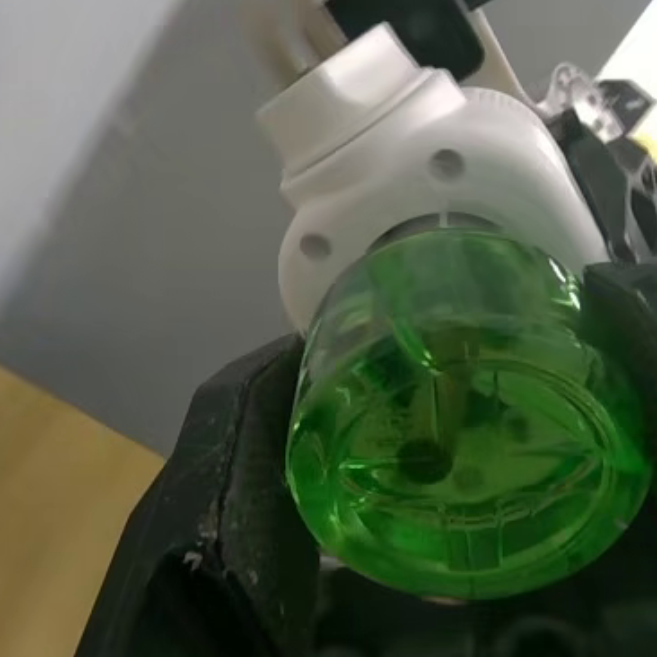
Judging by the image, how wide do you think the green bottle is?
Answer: Around 4.0 cm across.
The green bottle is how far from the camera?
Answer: 9.0 cm.
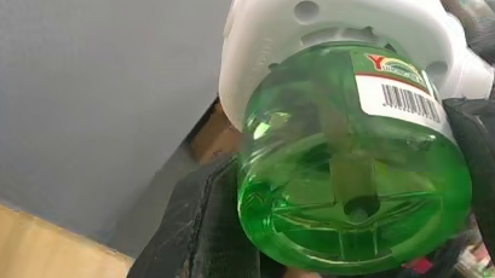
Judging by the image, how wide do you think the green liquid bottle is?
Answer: Around 3.9 cm across.
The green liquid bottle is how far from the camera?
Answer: 8.4 cm.
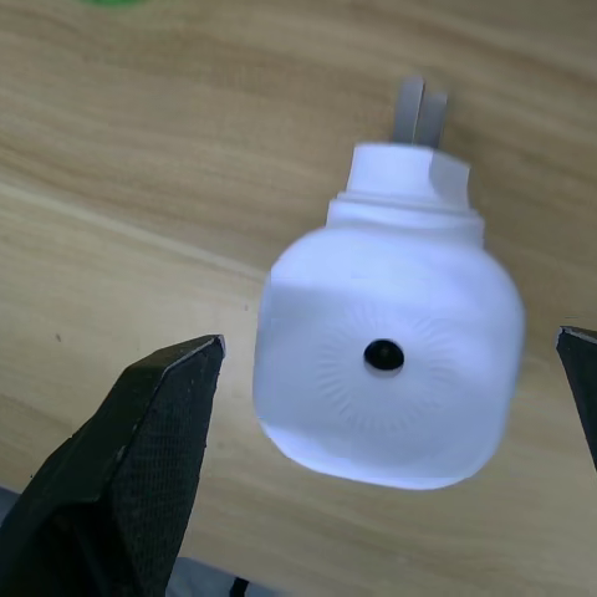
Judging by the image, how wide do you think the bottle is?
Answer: Around 4.8 cm across.
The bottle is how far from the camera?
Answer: 9.2 cm.
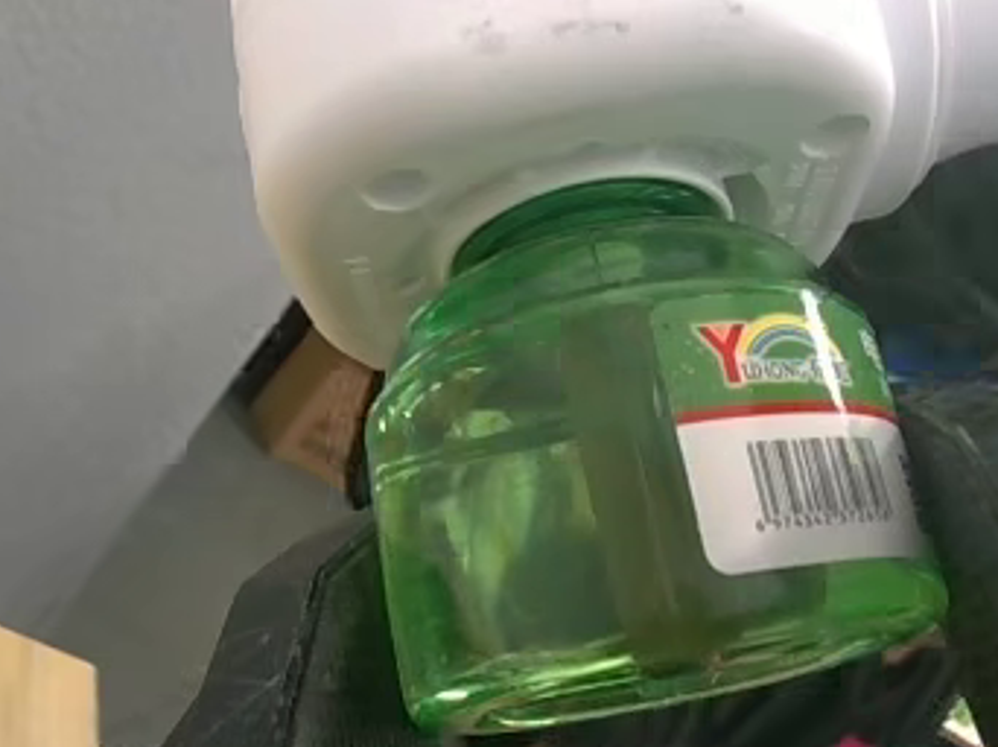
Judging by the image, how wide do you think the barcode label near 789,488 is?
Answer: Around 1.0 cm across.
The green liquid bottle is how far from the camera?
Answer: 7.7 cm.
